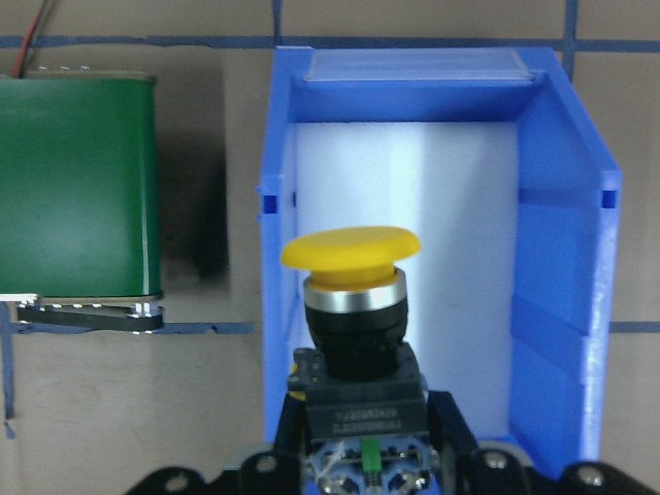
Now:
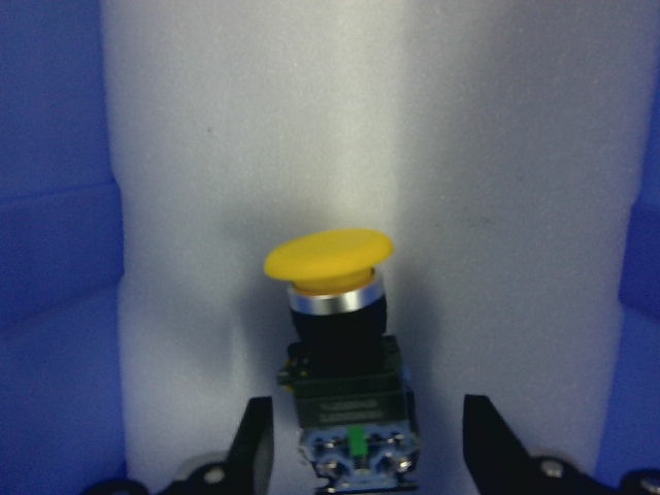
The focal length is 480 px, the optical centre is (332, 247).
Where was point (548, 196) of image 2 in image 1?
[480, 293]
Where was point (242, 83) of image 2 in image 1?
hidden
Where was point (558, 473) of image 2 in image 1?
on the gripper
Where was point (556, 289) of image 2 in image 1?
[487, 331]
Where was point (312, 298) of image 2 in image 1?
moved
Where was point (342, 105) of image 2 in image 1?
hidden
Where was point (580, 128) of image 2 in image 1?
[490, 266]
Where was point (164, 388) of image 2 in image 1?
hidden
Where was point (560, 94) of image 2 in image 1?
[481, 253]
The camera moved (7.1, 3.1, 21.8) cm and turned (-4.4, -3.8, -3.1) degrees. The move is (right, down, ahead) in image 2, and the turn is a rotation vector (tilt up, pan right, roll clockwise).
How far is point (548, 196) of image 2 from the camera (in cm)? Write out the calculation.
Same point in image 1: (480, 293)
Lens distortion: small
With the camera's turn undone = (480, 293) rotated by (4.4, 3.8, 3.1) degrees = (513, 266)
Disparity in y = 266 - 196 = 70 px
Pixels from centre = 266 - 247 = 19 px
Depth = (focal length * move down - pixels from centre * move ahead) / disparity = (480 * 3.1 - 19 * 21.8) / 70 = (1488 - 414.2) / 70 = 1073.8 / 70 = 15.3 cm
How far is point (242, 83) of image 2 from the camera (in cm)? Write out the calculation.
Same point in image 1: hidden, so can't triangulate
Estimated depth: about 15.4 cm
